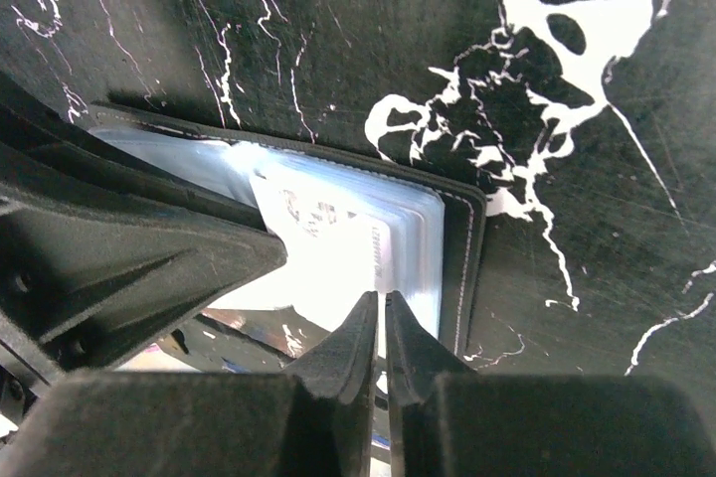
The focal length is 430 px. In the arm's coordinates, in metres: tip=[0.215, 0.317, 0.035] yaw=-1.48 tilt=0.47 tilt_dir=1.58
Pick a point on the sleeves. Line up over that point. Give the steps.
Sleeves: at (341, 239)
Going straight down, the gripper lands at: (403, 258)
Offset right in the picture ~ -0.016 m
Offset up in the picture ~ 0.018 m
Picture right, in the arm's axes = (cos(yaw), sin(yaw)) = (cos(-1.48), sin(-1.48)) = (0.091, -0.996)
Picture up, in the arm's axes = (-sin(yaw), cos(yaw)) = (0.996, 0.091)
Move = offset right * picture right + offset up * picture up = -0.016 * (0.091, -0.996) + 0.018 * (0.996, 0.091) = (0.016, 0.018) m
New position = tip + move = (0.215, 0.317) + (0.016, 0.018) = (0.231, 0.335) m
Length of the move = sqrt(0.016**2 + 0.018**2) = 0.024 m
Lined up already (within 0.02 m)? 0.024 >= 0.02, so no
